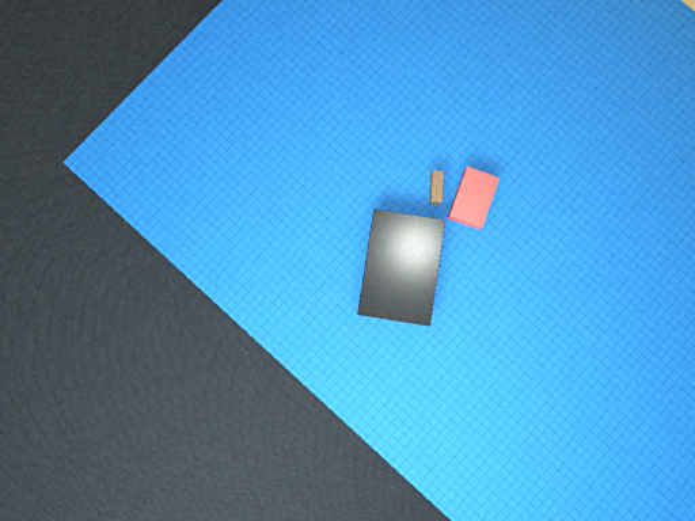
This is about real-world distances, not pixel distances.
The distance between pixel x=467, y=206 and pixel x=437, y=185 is 7.6 cm.
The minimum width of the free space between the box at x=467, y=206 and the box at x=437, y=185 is 2.3 cm.
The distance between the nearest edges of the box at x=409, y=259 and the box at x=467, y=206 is 1.5 cm.
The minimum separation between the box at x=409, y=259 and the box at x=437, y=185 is 3.6 cm.
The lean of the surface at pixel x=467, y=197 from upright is 90°.
